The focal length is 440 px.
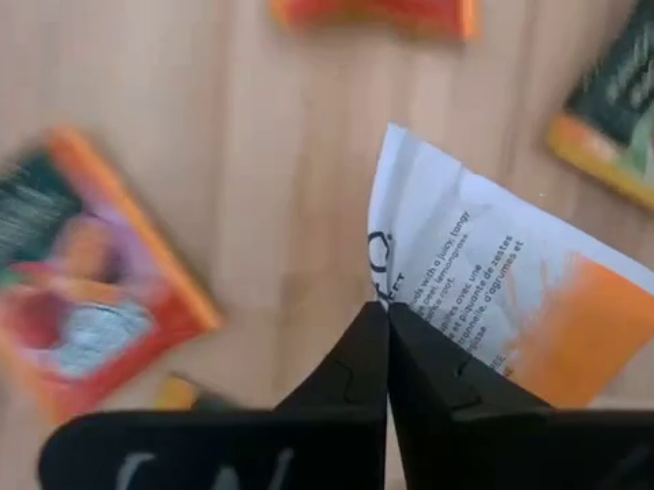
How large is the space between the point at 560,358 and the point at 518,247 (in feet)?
0.091

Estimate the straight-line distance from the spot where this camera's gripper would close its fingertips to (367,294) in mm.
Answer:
36

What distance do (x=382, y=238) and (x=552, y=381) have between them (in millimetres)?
52

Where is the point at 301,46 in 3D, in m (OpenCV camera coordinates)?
(-0.008, -0.062, 0.139)

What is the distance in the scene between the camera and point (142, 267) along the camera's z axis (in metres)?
0.140

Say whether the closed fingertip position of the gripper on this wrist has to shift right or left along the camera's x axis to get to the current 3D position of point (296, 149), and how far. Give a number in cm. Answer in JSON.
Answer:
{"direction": "left", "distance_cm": 2.5}

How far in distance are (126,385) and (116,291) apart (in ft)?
0.102

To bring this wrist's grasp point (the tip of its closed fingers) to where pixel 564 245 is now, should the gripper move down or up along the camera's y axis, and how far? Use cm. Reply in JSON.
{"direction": "up", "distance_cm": 2.0}

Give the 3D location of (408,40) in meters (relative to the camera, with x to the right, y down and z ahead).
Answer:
(0.026, -0.064, 0.138)

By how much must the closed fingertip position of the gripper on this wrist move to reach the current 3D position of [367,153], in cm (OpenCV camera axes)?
(-0.2, -4.9, 3.2)

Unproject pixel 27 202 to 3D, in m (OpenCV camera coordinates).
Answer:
(-0.092, -0.013, 0.139)

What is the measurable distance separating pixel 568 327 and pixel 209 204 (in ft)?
0.354

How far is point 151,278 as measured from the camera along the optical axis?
14.0cm

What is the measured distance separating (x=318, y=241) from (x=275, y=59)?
0.059 metres

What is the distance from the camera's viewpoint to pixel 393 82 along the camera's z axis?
13.9 cm

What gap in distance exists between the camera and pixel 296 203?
14.2 cm

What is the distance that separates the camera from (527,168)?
0.140 metres

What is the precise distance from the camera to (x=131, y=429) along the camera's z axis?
0.112 ft

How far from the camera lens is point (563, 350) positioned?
99 millimetres

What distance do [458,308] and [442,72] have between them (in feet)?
0.256

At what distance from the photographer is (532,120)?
0.456 ft

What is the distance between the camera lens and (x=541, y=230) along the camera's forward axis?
0.326 ft
